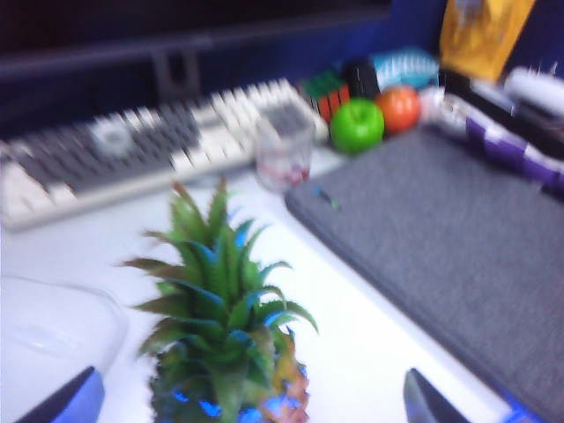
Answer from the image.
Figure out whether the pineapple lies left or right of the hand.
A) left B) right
A
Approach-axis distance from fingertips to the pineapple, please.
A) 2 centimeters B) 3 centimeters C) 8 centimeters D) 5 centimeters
C
